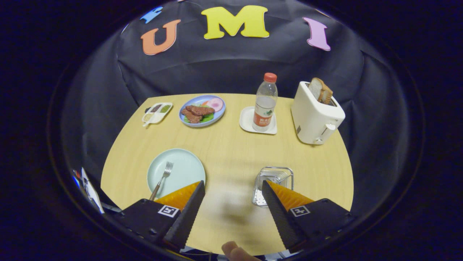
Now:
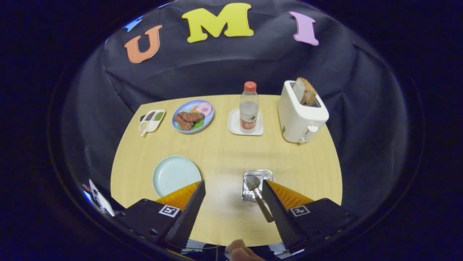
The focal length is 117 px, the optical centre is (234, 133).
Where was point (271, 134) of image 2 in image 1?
[285, 134]
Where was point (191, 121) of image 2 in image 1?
[200, 115]
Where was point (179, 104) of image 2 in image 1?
[188, 98]
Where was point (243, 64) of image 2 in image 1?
[258, 64]
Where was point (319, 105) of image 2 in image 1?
[335, 104]
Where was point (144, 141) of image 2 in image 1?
[146, 132]
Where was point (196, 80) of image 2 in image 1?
[209, 77]
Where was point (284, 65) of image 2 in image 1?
[297, 69]
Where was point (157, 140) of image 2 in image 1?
[160, 132]
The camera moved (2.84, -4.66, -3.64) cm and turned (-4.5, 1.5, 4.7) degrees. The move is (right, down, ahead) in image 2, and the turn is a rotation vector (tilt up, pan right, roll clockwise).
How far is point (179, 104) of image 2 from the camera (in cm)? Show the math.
Match in image 1: (188, 98)
Lens distortion: too large to triangulate
Estimated depth ≈ 59.3 cm
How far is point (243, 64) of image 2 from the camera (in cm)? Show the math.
Match in image 1: (258, 64)
Lens distortion: too large to triangulate
Estimated depth ≈ 52.3 cm
